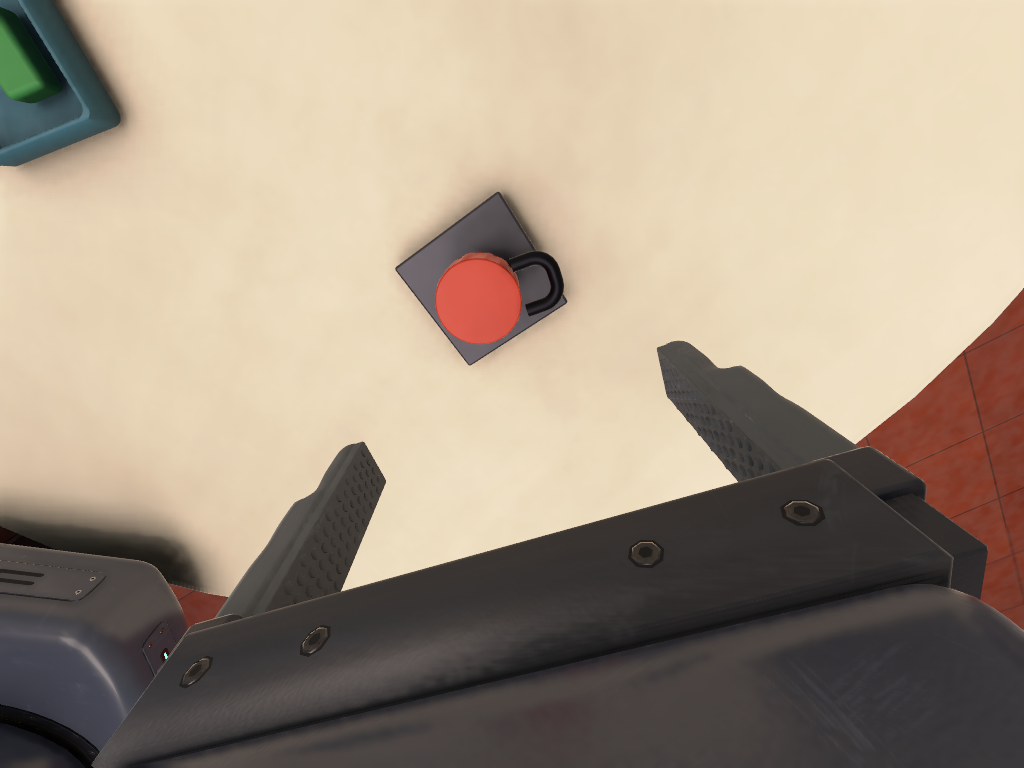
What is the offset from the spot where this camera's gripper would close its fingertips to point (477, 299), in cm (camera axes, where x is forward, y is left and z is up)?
(9.5, 2.1, 6.3)

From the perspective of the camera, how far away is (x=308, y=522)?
119 millimetres

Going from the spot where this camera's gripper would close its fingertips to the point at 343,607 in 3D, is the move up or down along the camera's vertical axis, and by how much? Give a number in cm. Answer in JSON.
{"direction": "down", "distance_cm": 2.3}

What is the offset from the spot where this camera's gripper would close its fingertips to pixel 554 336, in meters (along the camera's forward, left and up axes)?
(0.180, -0.034, 0.051)

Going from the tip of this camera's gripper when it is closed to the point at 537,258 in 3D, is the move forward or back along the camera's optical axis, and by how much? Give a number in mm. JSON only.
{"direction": "forward", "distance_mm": 82}

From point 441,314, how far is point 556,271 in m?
0.073

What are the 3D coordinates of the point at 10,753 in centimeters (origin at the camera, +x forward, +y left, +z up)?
(33.3, 39.7, -29.3)

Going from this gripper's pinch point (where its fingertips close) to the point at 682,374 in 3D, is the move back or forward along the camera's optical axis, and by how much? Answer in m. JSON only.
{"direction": "back", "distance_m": 0.031}

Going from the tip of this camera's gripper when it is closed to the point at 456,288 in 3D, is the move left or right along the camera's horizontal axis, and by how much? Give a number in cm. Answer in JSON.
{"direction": "left", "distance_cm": 3.3}

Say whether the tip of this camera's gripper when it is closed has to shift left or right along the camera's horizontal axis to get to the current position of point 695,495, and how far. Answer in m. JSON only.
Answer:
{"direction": "right", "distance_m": 0.027}

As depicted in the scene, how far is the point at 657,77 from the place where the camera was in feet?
0.878

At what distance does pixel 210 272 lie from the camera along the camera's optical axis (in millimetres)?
312

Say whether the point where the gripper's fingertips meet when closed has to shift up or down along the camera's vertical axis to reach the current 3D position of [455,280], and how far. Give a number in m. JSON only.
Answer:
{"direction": "up", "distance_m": 0.073}

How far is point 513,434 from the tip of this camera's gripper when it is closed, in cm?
21.9

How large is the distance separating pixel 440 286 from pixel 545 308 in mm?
63

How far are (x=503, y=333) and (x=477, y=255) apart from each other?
1.97 inches

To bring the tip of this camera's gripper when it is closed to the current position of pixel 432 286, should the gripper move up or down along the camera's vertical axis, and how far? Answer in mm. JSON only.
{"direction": "up", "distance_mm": 82}

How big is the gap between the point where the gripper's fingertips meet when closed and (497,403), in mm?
204

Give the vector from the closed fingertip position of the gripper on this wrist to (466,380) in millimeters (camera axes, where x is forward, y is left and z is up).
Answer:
(195, 38, 16)

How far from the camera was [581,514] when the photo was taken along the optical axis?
40.9cm
